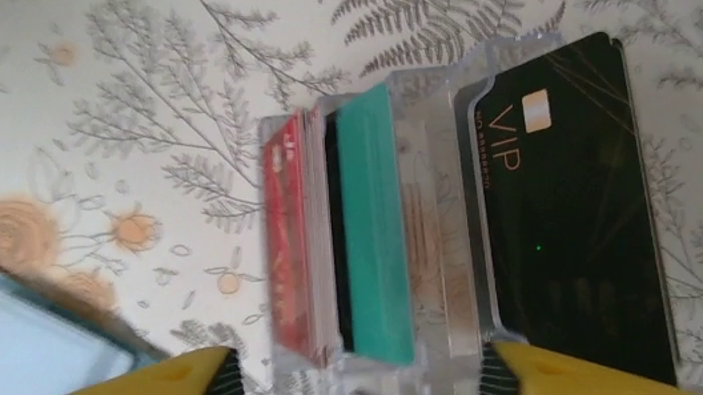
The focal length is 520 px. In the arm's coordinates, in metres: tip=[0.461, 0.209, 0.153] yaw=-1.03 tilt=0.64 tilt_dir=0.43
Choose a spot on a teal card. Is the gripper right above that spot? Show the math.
Teal card: pixel (380, 281)
Going straight down, the gripper lands at: (339, 325)
Gap right in the picture ≈ 0.012 m
Gap up in the picture ≈ 0.014 m
Picture right, in the arm's axes = (cos(yaw), sin(yaw)) = (cos(-1.03), sin(-1.03)) = (0.515, -0.857)
Picture up, in the arm's axes = (-sin(yaw), cos(yaw)) = (0.857, 0.515)
Move = gap right × picture right + gap up × picture up = 0.012 × (0.515, -0.857) + 0.014 × (0.857, 0.515) = (0.018, -0.003) m
Goal = tip + move = (0.461, 0.209) + (0.018, -0.003) = (0.479, 0.206) m
Length of the move = √(0.018² + (-0.003)²) = 0.018 m
Lined up (within 0.02 m)? 0.018 < 0.02, so yes
